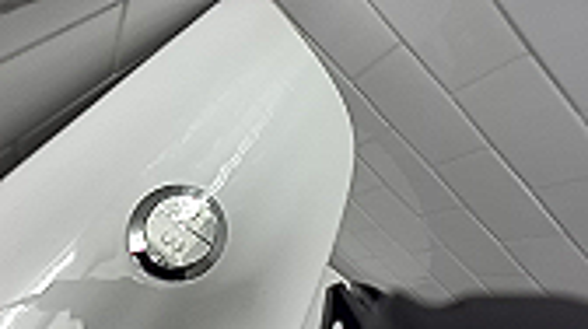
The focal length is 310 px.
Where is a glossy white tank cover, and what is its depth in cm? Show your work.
Location: (222, 120)
Endpoints: (26, 164), (351, 164)
Span in pixels = 351 − 26 = 325 px
True span ≈ 22.4 cm
Depth = focal length × true span ÷ span in pixels = 310 × 22.4 ÷ 325 = 21.4 cm
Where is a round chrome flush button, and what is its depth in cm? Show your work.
Location: (180, 225)
Endpoints: (131, 232), (225, 232)
Span in pixels = 225 − 131 = 94 px
True span ≈ 5.5 cm
Depth = focal length × true span ÷ span in pixels = 310 × 5.5 ÷ 94 = 18.1 cm
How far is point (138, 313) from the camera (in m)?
0.170
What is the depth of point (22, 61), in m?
0.152
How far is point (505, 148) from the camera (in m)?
0.329
